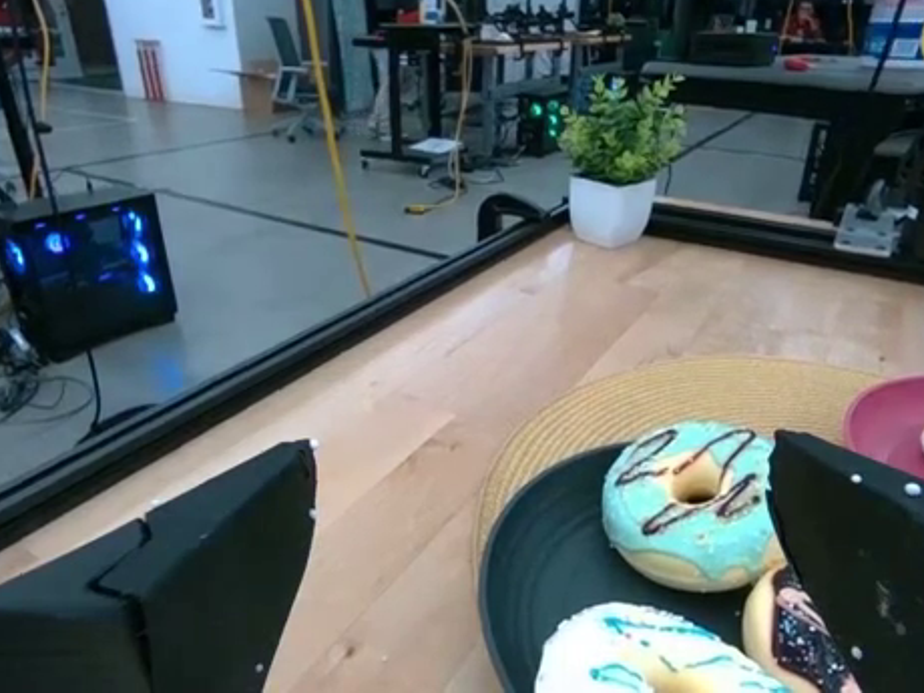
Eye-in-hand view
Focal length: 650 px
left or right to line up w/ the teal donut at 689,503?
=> Right!
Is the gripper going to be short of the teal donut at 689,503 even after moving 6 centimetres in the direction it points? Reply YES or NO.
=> YES
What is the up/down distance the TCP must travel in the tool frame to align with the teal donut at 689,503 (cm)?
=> About 10.9 centimetres down.
